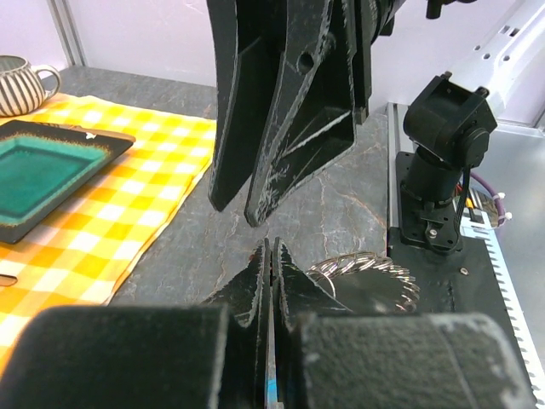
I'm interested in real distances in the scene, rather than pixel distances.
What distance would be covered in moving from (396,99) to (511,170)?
10.47 inches

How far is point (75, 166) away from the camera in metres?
0.438

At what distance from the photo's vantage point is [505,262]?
376 mm

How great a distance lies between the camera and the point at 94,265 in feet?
1.085

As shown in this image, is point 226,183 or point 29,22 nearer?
point 226,183

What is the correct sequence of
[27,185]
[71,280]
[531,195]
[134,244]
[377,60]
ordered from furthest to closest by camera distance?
[377,60] > [531,195] > [27,185] > [134,244] > [71,280]

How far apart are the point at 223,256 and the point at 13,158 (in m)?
0.333

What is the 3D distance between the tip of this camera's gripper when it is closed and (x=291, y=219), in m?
0.261

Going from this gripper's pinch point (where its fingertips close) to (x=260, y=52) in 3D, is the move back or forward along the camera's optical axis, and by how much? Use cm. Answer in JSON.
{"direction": "forward", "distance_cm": 2.8}

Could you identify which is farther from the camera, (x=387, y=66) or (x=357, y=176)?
(x=387, y=66)

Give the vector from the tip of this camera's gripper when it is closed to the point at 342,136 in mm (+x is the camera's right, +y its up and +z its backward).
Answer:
(40, 59, -46)

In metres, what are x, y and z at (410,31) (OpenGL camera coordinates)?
(0.246, 0.319, -0.609)

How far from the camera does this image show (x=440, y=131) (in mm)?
351

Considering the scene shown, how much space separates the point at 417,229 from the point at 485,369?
0.395 metres

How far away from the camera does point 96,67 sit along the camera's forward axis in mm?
789

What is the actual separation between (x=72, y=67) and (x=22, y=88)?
0.246 meters

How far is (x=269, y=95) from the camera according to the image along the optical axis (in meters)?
0.195

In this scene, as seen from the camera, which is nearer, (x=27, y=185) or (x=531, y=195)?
(x=27, y=185)

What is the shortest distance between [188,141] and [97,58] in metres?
0.456

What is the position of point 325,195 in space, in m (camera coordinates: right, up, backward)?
(0.065, 0.013, -0.448)

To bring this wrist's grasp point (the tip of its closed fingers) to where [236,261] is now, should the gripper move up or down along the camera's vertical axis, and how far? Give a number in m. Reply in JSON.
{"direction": "down", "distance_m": 0.041}

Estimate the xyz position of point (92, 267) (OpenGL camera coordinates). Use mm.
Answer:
(-184, -62, -329)

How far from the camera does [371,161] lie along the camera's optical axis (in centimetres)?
51.9

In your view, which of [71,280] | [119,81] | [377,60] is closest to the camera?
[71,280]

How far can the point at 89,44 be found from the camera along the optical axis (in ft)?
2.488

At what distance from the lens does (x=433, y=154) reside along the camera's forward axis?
1.243 ft

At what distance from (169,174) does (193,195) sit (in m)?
0.053
